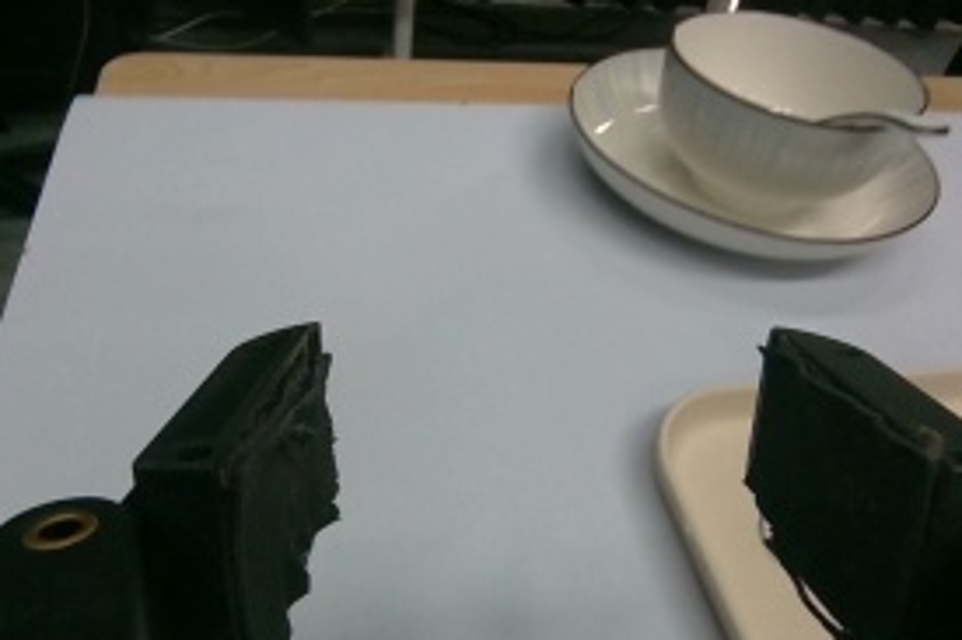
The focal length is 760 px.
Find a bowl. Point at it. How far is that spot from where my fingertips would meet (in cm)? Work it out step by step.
Where the fingertips would meet: at (537, 407), depth ≈ 11.4 cm
Bowl: at (774, 75), depth ≈ 38.0 cm
Ahead = object depth - fingertip depth = 38.0 - 11.4 = 26.6 cm
Right of the fingertips ≈ 14.2 cm
Down from the fingertips ≈ -15.0 cm
Distance = √(ahead² + right² + down²) = √(26.6² + 14.2² + (-15.0)²) = 33.7 cm
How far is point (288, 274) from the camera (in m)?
0.30
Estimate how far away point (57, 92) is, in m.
1.32
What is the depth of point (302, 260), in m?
0.31
